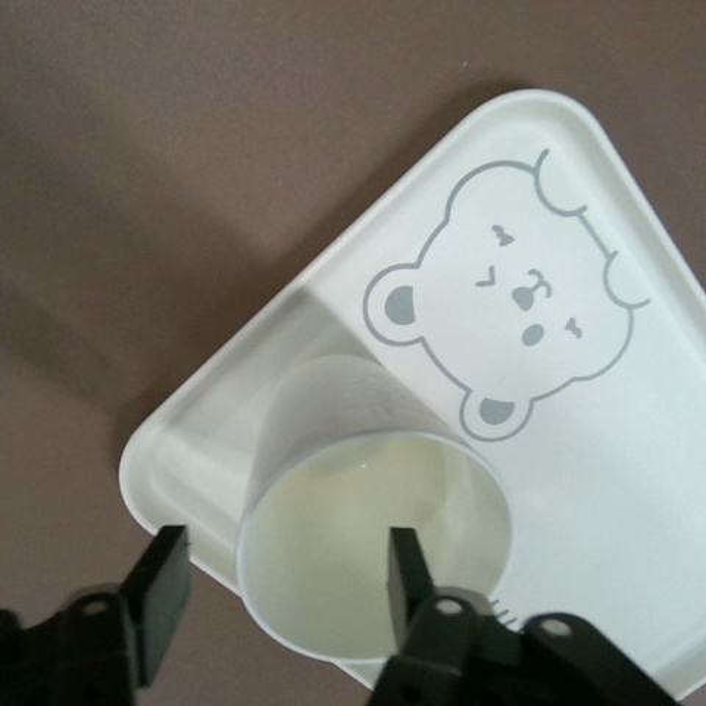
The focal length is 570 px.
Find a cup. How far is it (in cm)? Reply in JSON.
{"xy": [355, 462], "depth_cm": 22.9}
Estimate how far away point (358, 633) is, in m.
0.17
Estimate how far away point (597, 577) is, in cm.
27.6
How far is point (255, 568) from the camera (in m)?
0.15
